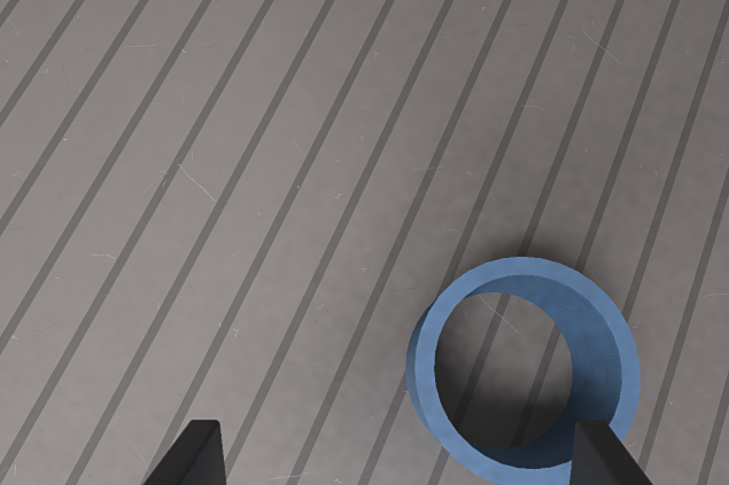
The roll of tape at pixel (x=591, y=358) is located 4.9 in from the end effector's fingertips.
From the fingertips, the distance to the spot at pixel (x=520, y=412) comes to 4.8 in.
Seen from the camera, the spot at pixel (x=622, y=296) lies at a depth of 9.9 in.
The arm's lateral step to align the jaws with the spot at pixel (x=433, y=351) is 0.6 in to the right.
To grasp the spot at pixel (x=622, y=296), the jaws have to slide right.
